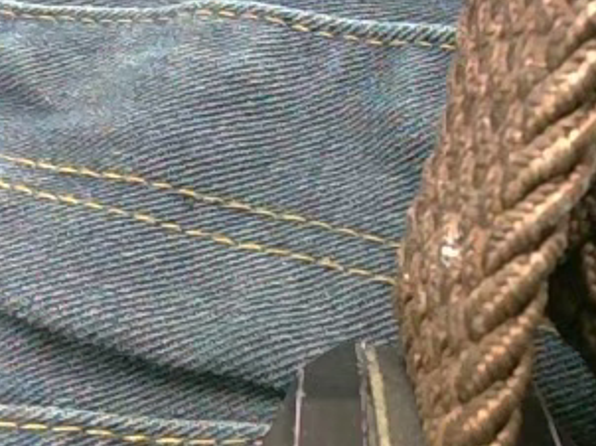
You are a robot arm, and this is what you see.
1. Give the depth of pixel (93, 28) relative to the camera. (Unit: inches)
5.5 inches
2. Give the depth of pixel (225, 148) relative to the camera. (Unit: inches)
4.7 inches
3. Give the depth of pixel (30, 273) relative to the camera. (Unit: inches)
4.5 inches
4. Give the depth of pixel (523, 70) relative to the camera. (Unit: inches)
2.5 inches
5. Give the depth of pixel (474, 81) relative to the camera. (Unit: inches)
2.9 inches
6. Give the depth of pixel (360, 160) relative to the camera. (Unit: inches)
4.5 inches
